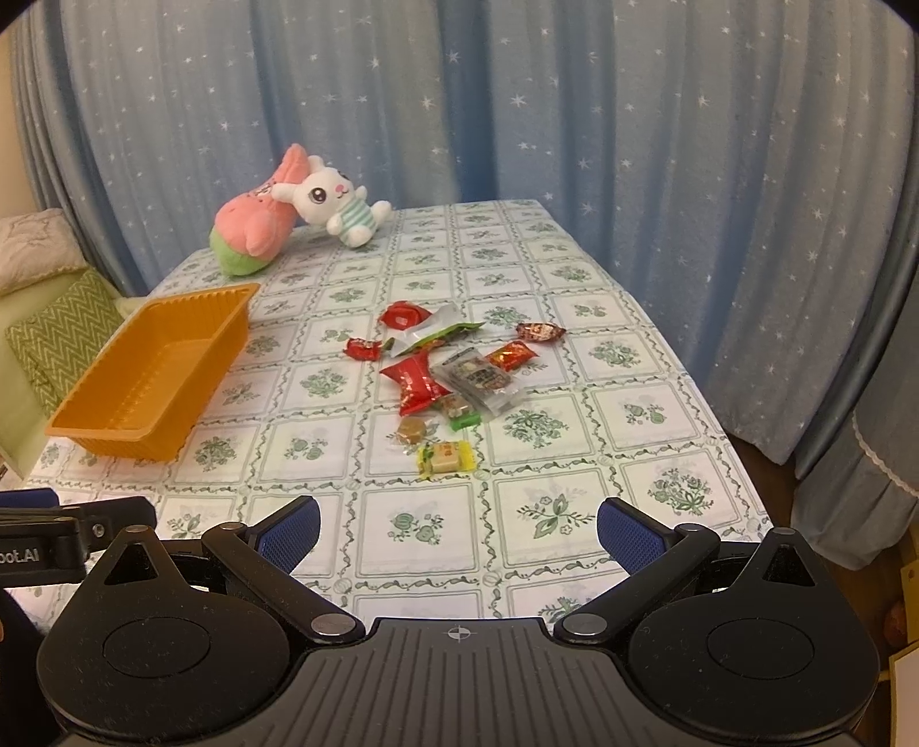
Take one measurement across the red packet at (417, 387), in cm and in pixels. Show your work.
Real size ≈ 5.1 cm
Edges: (403, 359), (427, 407)
Size in pixels = sqrt((427 - 403)^2 + (407 - 359)^2) = 54 px
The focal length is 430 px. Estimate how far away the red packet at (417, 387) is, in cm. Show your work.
Depth = focal length * real size / size in pixels = 430 * 5.1 / 54 = 40.6 cm
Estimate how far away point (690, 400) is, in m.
0.361
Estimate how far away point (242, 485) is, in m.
0.335
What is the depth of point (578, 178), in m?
0.827
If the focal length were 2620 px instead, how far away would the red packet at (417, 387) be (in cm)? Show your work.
Depth = focal length * real size / size in pixels = 2620 * 5.1 / 54 = 247.4 cm
